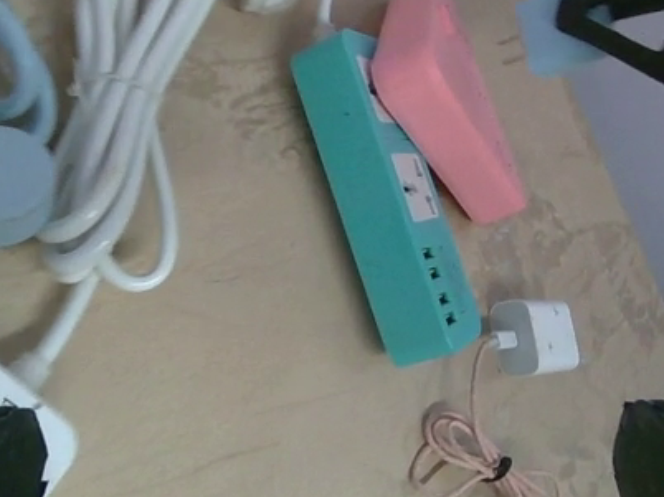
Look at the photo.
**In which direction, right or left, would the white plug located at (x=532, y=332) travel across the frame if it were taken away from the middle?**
Right

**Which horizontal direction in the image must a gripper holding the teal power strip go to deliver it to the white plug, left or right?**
Right

